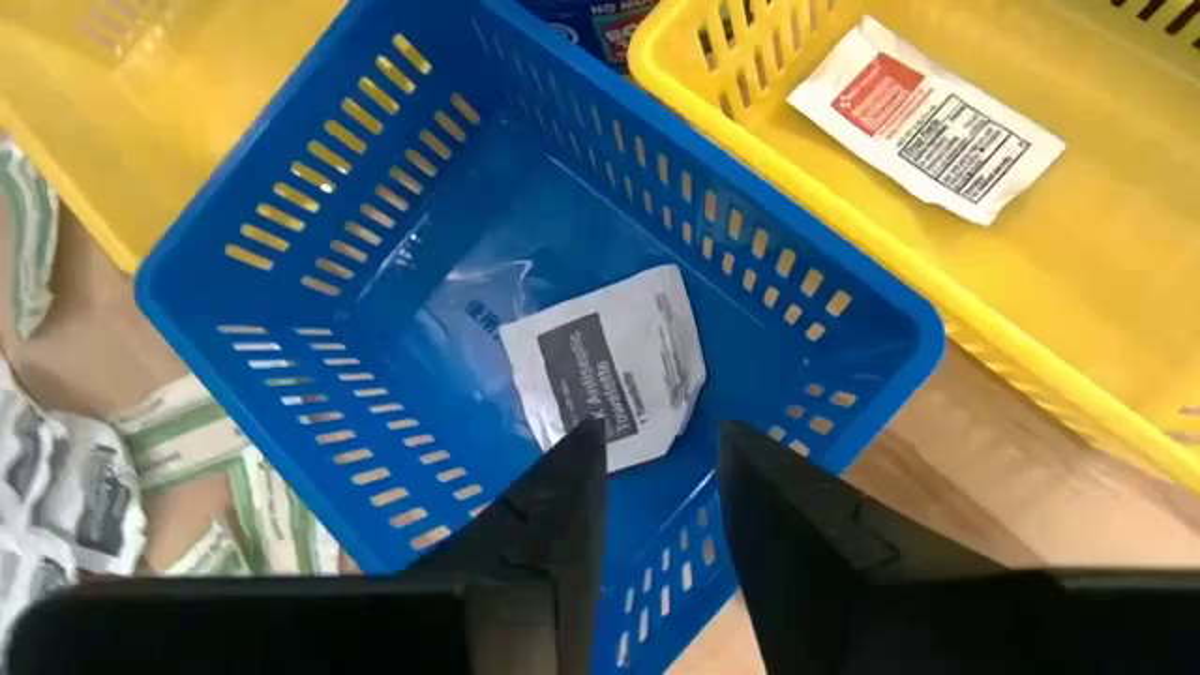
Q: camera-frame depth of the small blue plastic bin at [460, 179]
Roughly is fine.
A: The depth is 8in.
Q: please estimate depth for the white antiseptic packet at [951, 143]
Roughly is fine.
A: Somewhere near 6in.
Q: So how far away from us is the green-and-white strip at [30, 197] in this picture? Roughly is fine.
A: 9in, roughly.
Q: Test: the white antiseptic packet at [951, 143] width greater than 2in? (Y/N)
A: N
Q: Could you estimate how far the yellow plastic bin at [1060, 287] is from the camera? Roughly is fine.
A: Maybe 6in.
